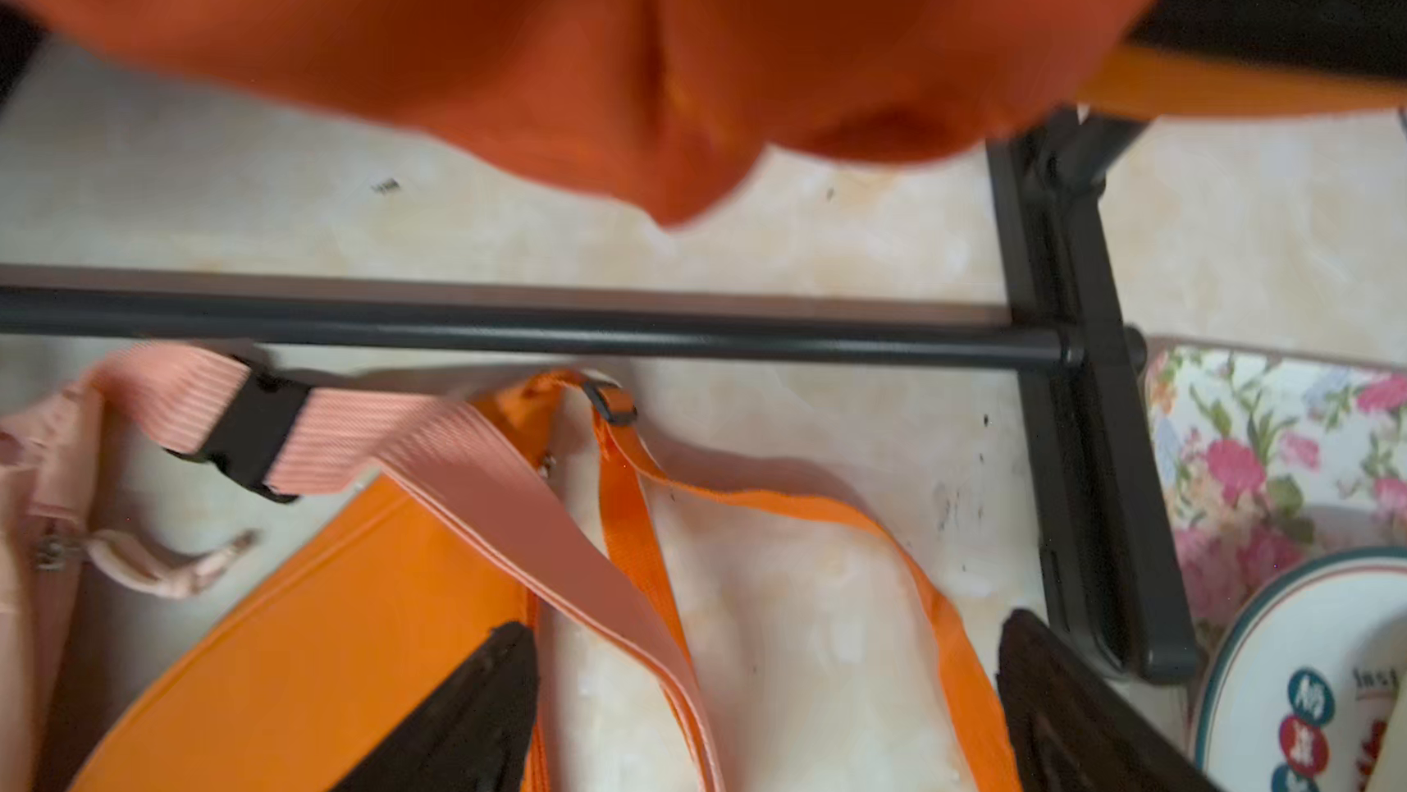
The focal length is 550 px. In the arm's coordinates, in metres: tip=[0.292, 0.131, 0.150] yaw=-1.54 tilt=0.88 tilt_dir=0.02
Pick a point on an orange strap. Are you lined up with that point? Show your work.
Orange strap: at (626, 459)
Going straight down, the gripper lands at: (774, 624)
Gap right in the image ≈ -0.060 m
Gap up in the image ≈ 0.056 m
Image right, in the arm's axes = (cos(yaw), sin(yaw)) = (cos(-1.54), sin(-1.54)) = (0.031, -1.000)
Image up, in the arm's axes = (-sin(yaw), cos(yaw)) = (1.000, 0.031)
Move = gap right × image right + gap up × image up = -0.060 × (0.031, -1.000) + 0.056 × (1.000, 0.031) = (0.054, 0.062) m
Target = tip + move = (0.292, 0.131) + (0.054, 0.062) = (0.346, 0.193) m
Distance to move = √(0.054² + 0.062²) = 0.082 m
Lined up (within 0.02 m)? 0.082 ≥ 0.02, so no
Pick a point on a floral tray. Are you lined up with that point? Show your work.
Floral tray: at (1315, 459)
Going straight down, the gripper lands at: (774, 624)
Gap right in the image ≈ 0.248 m
Gap up in the image ≈ 0.066 m
Image right, in the arm's axes = (cos(yaw), sin(yaw)) = (cos(-1.54), sin(-1.54)) = (0.031, -1.000)
Image up, in the arm's axes = (-sin(yaw), cos(yaw)) = (1.000, 0.031)
Move = gap right × image right + gap up × image up = 0.248 × (0.031, -1.000) + 0.066 × (1.000, 0.031) = (0.074, -0.246) m
Target = tip + move = (0.292, 0.131) + (0.074, -0.246) = (0.366, -0.115) m
Distance to move = √(0.074² + (-0.246)²) = 0.257 m
Lined up (within 0.02 m)? 0.257 ≥ 0.02, so no
